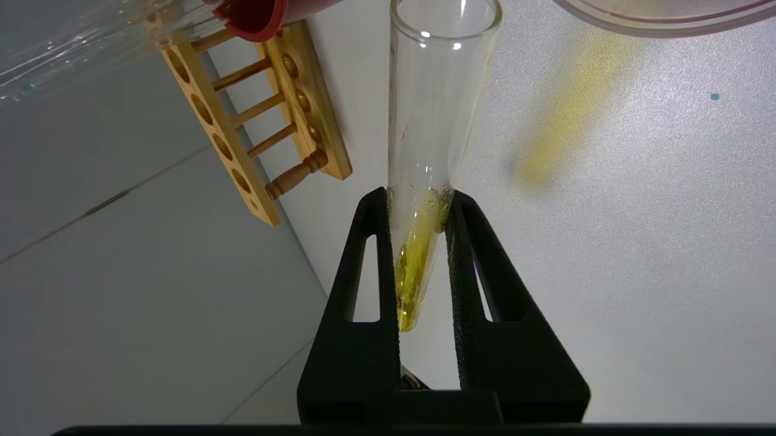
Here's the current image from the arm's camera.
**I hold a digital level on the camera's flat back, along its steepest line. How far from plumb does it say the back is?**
26°

